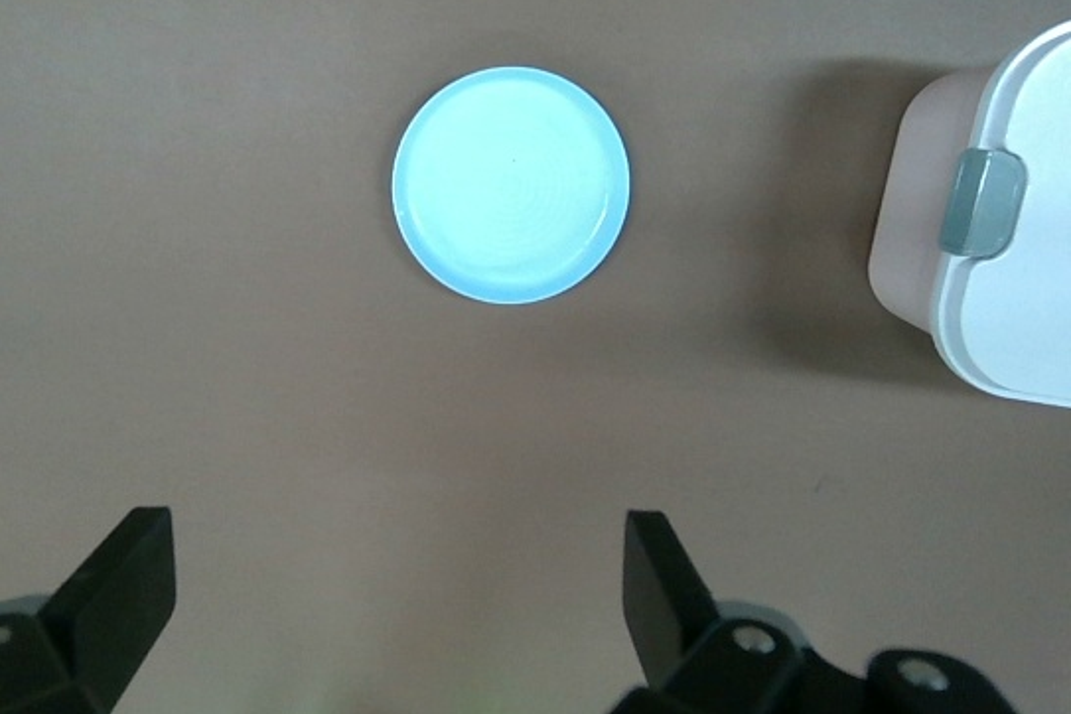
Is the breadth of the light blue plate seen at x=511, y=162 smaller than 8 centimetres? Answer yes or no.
no
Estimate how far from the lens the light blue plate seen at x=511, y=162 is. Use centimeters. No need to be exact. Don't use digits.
sixty-one centimetres
